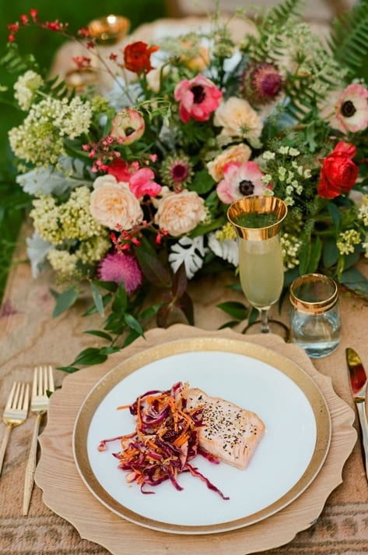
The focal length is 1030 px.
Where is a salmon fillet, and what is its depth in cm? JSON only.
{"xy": [226, 429], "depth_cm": 108.3}
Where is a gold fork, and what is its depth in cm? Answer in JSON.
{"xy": [40, 411], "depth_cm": 118.2}
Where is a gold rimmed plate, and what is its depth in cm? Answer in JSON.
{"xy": [232, 383], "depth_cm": 116.7}
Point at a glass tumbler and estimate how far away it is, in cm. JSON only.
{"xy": [315, 314], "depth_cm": 117.4}
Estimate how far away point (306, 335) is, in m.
1.212
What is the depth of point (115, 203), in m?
1.286
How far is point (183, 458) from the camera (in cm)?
106.8
